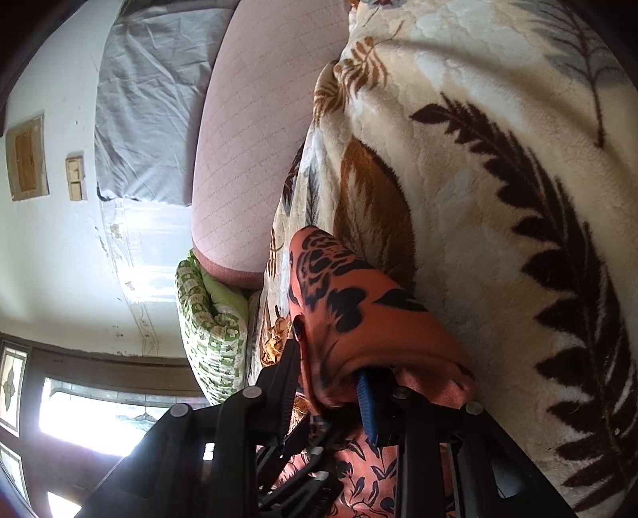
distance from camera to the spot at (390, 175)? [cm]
15.5 cm, roughly.
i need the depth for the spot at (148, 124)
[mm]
The depth is 366 mm.
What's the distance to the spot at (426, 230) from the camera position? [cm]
Around 12.9 cm.
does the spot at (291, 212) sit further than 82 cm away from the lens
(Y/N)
N
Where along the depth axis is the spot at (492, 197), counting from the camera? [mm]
Looks like 88 mm.
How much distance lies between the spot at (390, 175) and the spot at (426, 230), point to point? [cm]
I'd say 5.3 cm.
